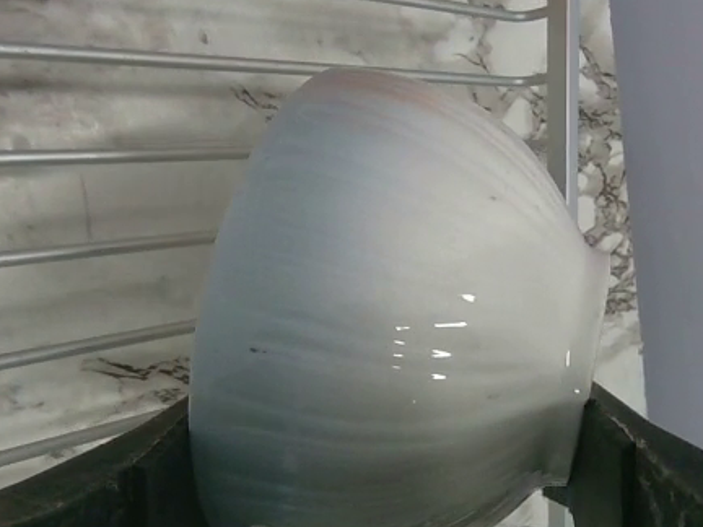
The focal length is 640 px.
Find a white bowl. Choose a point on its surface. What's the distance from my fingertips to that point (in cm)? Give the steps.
Where the fingertips would meet: pixel (407, 389), depth ≈ 14.9 cm
White bowl: pixel (394, 317), depth ≈ 10.4 cm
Forward = object depth - fingertip depth = 10.4 - 14.9 = -4.5 cm
Right of the fingertips ≈ 0.0 cm
Down from the fingertips ≈ -1.7 cm
Straight-line distance = √(forward² + right² + down²) = √((-4.5)² + 0.0² + (-1.7)²) = 4.8 cm
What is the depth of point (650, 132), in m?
0.388
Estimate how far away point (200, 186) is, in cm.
21.6
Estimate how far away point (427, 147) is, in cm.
11.3
